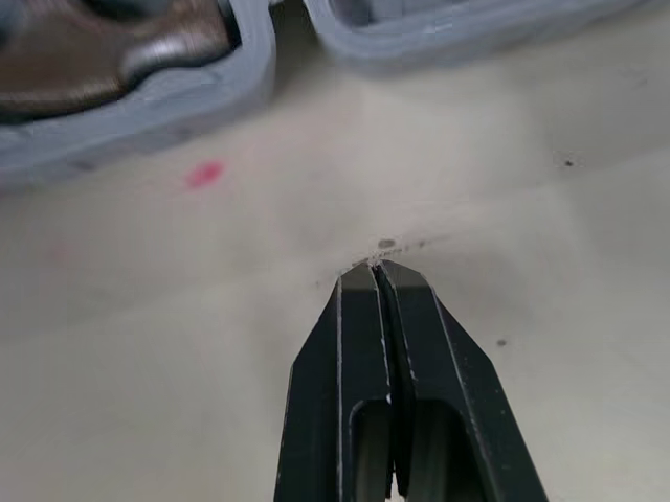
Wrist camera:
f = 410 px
Seen from the camera, the spot at [337, 242] lies at a depth of 10.5 centimeters.
In the comparison between the spot at [400, 459] and the spot at [155, 169], the closer to the camera is the spot at [400, 459].
The estimated distance from the spot at [155, 169] to the spot at [594, 172] is 11.1 centimeters.
The spot at [366, 129] sits 10.4 centimeters from the camera.
The photo places the spot at [48, 29] at a depth of 8.6 centimeters.
